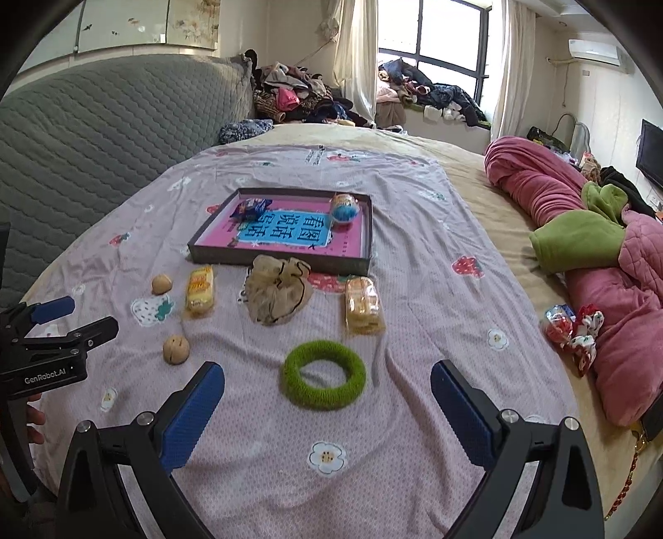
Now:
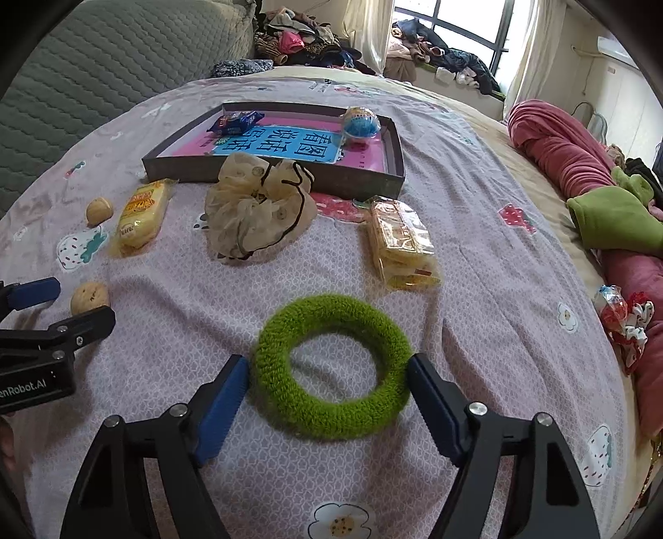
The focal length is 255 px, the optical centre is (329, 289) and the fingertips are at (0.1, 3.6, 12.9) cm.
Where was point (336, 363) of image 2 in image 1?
[323, 373]
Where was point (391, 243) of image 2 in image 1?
[353, 309]
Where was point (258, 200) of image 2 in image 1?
[278, 286]
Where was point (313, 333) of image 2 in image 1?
[311, 359]
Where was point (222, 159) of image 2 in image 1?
[249, 251]
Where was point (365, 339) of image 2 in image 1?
[339, 362]
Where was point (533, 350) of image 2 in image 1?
[455, 365]
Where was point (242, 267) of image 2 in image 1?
[272, 326]
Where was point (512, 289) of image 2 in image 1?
[444, 326]
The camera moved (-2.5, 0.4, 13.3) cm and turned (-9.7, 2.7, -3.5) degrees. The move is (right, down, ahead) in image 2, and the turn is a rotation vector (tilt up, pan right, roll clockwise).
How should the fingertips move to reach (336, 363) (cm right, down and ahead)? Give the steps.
Match in image 1: (323, 373)
Lens distortion: too large to triangulate
Depth: about 12.5 cm
Right of the camera = (x - centre x) * depth / focal length = (336 - 329) * 12.5 / 255 = 0.3 cm
Down from the camera = (y - centre y) * depth / focal length = (363 - 289) * 12.5 / 255 = 3.6 cm
From the fingertips = (right, down, depth) - fingertips = (0.3, 3.6, 12.5) - (0.1, 3.6, 12.9) = (0.2, 0.0, -0.4) cm
If I closed now, would that point be between the fingertips? yes
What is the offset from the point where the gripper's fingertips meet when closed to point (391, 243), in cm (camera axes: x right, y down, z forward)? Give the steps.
Match in image 1: (353, 309)
Lens distortion: small
With the camera's turn undone = (353, 309) rotated by (9.7, -2.7, 3.5) degrees = (341, 267)
Parallax in x = 341 - 391 = -50 px
Pixels from centre = 341 - 329 = 12 px
Depth = (focal length * move right - pixels from centre * move ahead) / parallax = (255 * (-2.5) - 12 * 13.3) / (-50) = (-637.5 - 159.6) / (-50) = -797.1 / (-50) = 15.9 cm
Right of the camera: about 4.1 cm
Down from the camera: about -3.0 cm
From the fingertips = (right, down, depth) - fingertips = (4.1, -3.0, 15.9) - (0.1, 3.6, 12.9) = (4.0, -6.6, 3.0) cm
If I closed now, would that point be between the fingertips? no
